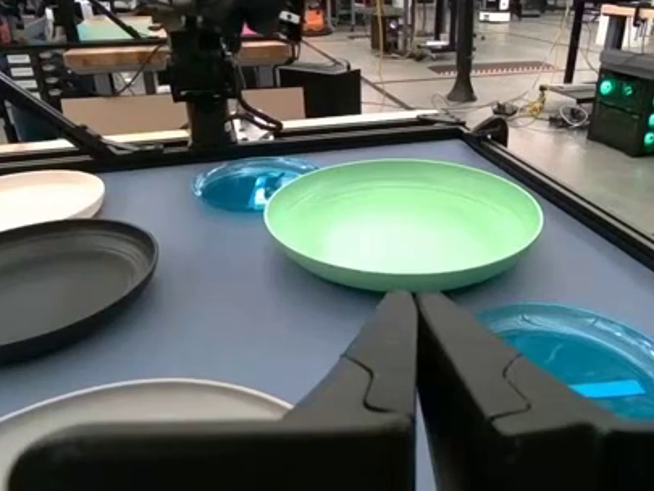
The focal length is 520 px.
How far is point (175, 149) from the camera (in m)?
0.762
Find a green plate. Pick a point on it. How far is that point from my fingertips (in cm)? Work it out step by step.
Where the fingertips would meet: at (410, 325), depth ≈ 10.9 cm
Green plate: at (394, 223), depth ≈ 56.5 cm
Forward = object depth - fingertip depth = 56.5 - 10.9 = 45.6 cm
Right of the fingertips ≈ 2.7 cm
Down from the fingertips ≈ -3.3 cm
Total distance = √(forward² + right² + down²) = √(45.6² + 2.7² + (-3.3)²) = 45.8 cm
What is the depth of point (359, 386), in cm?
6.5
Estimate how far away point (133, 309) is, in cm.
42.6
